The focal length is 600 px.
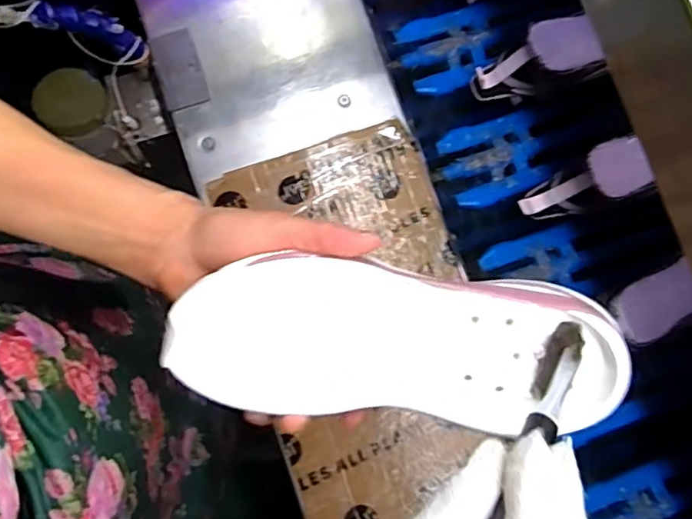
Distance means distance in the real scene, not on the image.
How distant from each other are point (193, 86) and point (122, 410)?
35.0 cm

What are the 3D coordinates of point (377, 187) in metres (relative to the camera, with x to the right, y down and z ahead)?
(0.033, -0.075, 0.623)

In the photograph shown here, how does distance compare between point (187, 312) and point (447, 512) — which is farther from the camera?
point (187, 312)

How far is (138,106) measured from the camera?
67.8cm

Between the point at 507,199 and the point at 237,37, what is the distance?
1.127 ft

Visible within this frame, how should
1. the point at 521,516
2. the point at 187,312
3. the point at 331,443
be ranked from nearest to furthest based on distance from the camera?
the point at 521,516, the point at 187,312, the point at 331,443

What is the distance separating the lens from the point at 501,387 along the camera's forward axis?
12.51 inches

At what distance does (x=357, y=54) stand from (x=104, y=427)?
0.45m

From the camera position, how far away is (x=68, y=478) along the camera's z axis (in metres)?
0.35

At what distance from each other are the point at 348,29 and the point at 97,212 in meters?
0.42

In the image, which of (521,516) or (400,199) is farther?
(400,199)

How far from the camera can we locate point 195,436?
0.61m

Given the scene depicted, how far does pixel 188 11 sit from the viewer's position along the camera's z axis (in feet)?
2.08

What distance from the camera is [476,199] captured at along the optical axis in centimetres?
66.8

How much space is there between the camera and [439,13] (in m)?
0.68

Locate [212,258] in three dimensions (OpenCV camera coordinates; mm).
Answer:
(-71, -1, 323)

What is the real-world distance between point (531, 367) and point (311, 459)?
34.8 centimetres

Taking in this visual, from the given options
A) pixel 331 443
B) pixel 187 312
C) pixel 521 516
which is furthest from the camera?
pixel 331 443

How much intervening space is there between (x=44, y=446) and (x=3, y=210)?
0.13m

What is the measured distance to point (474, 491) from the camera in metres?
0.25

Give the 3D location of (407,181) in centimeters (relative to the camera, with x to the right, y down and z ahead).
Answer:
(6.5, -8.3, 62.7)

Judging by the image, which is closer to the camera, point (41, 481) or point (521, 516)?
point (521, 516)

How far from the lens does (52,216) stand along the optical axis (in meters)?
0.33
